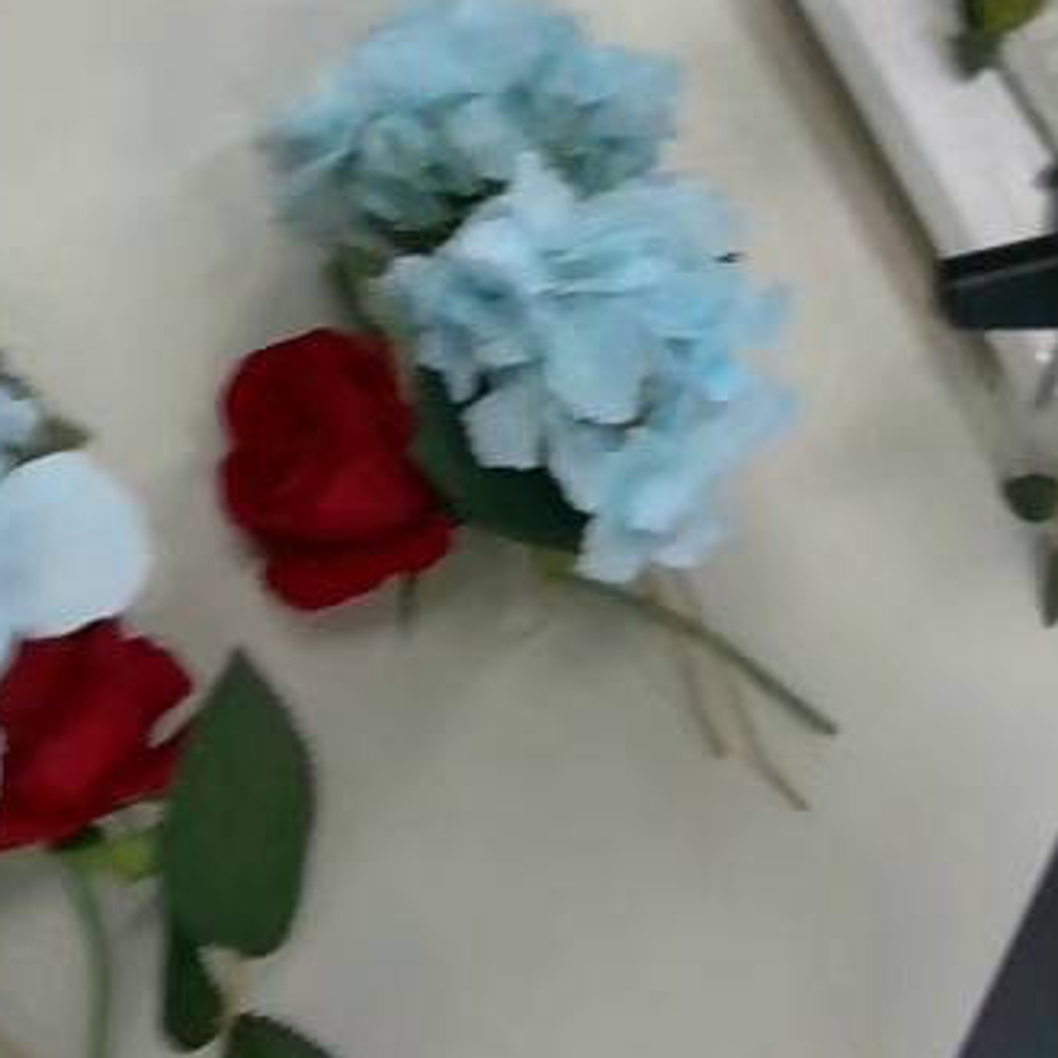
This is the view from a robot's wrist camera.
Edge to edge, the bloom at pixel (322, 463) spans 0.062 m.
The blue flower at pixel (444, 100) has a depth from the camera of 0.410 m.
